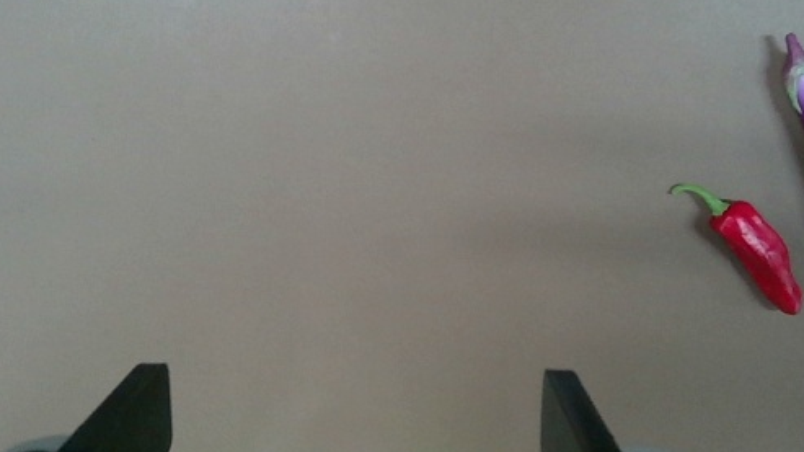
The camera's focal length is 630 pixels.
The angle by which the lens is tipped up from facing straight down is 17°.
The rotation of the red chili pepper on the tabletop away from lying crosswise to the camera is 46°.
